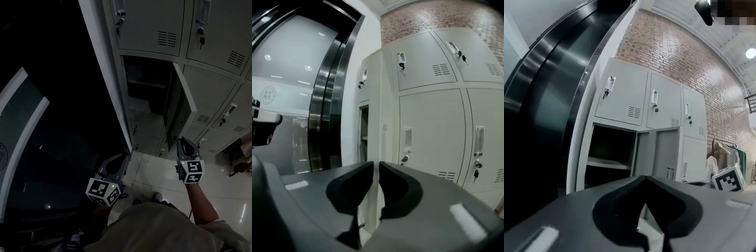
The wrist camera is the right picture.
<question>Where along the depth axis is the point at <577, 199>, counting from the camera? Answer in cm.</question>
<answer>5.2 cm</answer>
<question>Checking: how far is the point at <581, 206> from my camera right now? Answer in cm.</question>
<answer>4.5 cm</answer>
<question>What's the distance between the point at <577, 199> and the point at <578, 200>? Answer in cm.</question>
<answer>0.2 cm</answer>
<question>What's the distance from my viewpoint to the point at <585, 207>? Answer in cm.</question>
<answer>4.4 cm</answer>
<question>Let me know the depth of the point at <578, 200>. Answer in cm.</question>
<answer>5.1 cm</answer>
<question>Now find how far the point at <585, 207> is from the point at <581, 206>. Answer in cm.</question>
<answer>0.4 cm</answer>
